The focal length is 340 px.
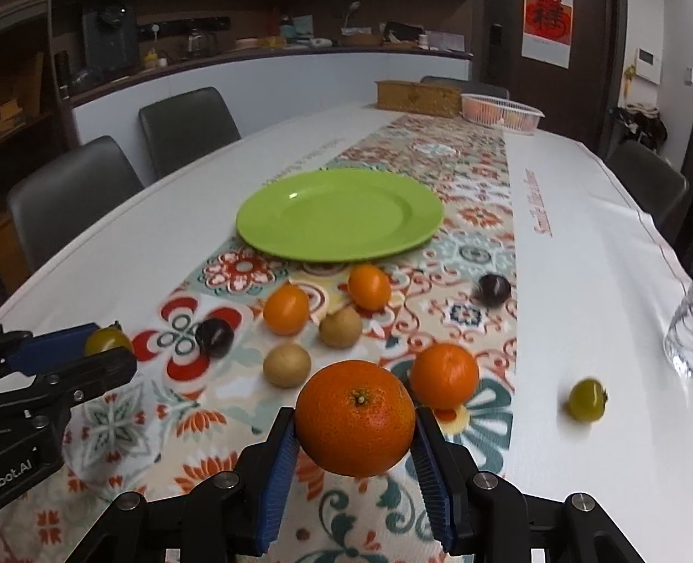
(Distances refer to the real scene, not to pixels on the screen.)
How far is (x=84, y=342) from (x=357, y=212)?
0.985ft

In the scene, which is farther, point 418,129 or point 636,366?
point 418,129

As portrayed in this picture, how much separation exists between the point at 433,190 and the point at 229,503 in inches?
17.34

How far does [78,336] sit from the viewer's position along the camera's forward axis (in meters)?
0.134

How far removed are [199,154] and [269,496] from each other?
1215 mm

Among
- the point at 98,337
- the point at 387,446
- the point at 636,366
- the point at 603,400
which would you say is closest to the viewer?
the point at 387,446

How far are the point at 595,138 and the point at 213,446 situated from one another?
261.6 centimetres

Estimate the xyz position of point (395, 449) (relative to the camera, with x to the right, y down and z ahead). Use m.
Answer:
(0.015, 0.051, 0.095)

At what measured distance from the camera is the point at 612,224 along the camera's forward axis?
403 mm

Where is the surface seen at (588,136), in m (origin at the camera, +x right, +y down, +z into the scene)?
(1.651, -1.078, 1.780)

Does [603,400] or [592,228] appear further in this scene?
[592,228]

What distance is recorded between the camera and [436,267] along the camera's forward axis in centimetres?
30.1

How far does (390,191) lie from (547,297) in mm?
224

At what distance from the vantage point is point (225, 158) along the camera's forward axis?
0.619 meters

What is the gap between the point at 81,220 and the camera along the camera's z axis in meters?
0.677

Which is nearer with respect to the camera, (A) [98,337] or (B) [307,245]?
(A) [98,337]

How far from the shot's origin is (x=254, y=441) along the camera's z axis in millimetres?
174

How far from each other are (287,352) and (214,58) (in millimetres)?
1432

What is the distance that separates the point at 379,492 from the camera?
149mm

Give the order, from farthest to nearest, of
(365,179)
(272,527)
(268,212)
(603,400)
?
(365,179) → (268,212) → (603,400) → (272,527)

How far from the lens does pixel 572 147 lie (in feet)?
2.663

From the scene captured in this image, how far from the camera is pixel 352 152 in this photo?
59.0 cm

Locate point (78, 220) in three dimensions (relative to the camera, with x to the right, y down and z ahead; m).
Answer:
(-0.686, -0.183, 0.671)
